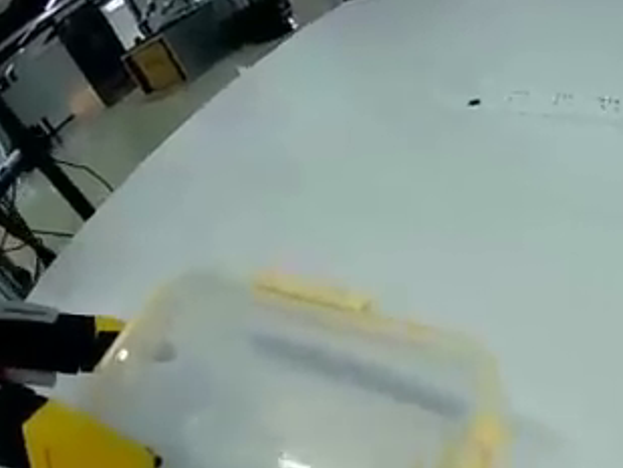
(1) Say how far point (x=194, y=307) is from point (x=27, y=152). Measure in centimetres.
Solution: about 63.5 centimetres
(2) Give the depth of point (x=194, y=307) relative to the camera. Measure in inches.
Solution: about 8.2 inches
